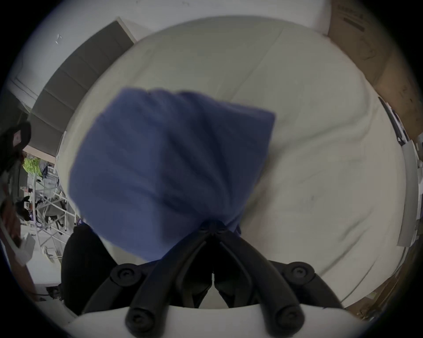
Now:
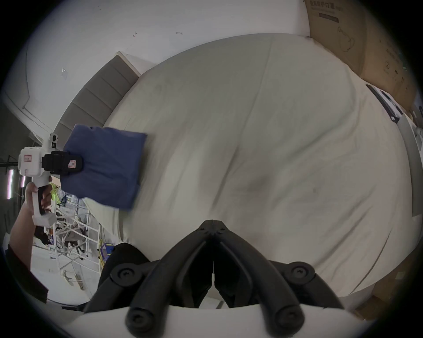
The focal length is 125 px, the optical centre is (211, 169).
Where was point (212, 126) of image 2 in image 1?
[188, 86]
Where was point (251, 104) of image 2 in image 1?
[248, 66]
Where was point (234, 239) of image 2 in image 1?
on the gripper
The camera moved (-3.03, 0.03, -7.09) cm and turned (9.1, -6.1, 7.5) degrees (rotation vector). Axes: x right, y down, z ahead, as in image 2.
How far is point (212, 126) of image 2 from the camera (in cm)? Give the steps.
In image 1: (188, 86)
Lens distortion: too large to triangulate
Depth by eye ≈ 23.3 cm
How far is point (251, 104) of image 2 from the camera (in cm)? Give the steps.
In image 1: (248, 66)
Lens distortion: too large to triangulate
Depth by eye ≈ 22.1 cm
